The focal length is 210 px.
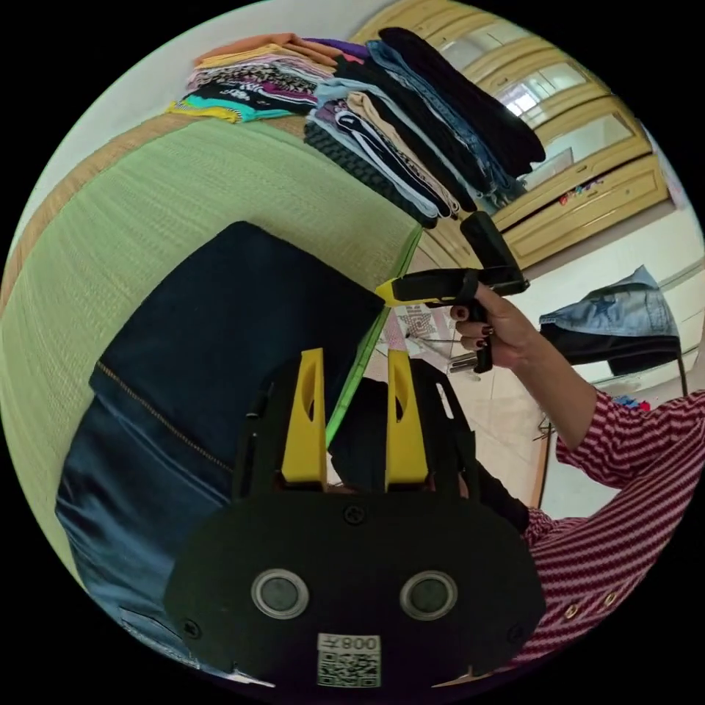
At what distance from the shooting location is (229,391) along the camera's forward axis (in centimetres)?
17.0

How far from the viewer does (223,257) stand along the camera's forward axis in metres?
0.184

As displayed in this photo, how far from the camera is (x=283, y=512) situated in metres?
0.046

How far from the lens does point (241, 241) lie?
19.5 centimetres

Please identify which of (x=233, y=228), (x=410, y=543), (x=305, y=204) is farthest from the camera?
(x=305, y=204)

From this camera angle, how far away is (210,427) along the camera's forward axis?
15.6cm

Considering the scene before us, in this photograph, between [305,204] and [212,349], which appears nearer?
[212,349]

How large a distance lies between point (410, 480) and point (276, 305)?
0.647ft

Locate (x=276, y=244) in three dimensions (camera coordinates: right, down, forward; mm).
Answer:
(-95, -136, 213)

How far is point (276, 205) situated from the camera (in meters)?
0.254

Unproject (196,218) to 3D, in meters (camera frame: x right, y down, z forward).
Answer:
(-0.212, -0.187, 0.184)

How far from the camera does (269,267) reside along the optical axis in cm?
20.4

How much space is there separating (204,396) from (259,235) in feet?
0.624

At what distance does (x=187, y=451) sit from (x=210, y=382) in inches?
2.72

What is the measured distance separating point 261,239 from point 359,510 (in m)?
0.268

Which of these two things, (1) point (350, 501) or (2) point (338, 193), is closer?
(1) point (350, 501)

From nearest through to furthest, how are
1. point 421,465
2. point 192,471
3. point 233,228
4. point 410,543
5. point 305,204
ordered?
point 410,543 < point 421,465 < point 192,471 < point 233,228 < point 305,204

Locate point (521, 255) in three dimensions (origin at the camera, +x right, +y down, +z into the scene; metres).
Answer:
(0.939, -0.596, 0.861)

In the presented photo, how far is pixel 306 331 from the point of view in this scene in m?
0.209

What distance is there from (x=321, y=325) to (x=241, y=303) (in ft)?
0.284

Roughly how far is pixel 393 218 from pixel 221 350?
1.311 feet

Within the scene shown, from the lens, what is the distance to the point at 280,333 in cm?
19.8
